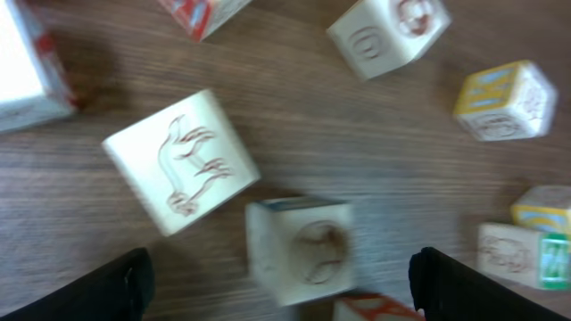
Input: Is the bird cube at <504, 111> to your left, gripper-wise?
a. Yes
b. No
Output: b. No
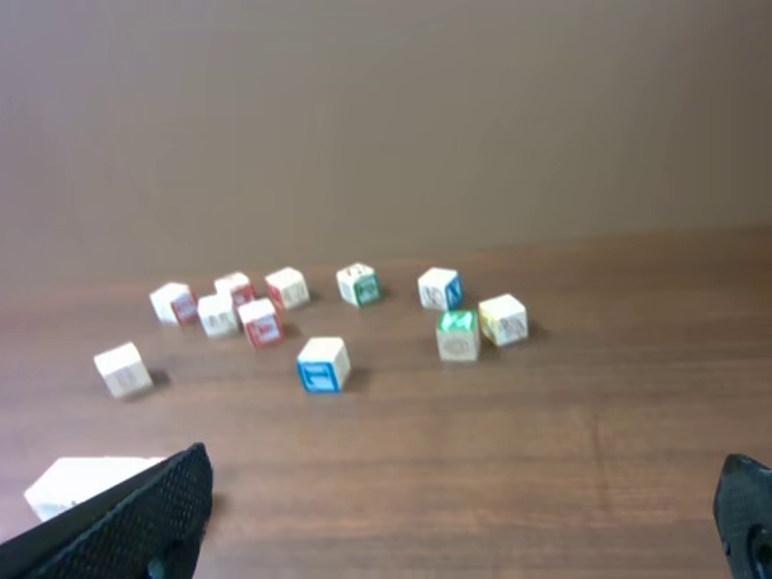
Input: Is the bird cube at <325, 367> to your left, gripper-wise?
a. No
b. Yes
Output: b. Yes
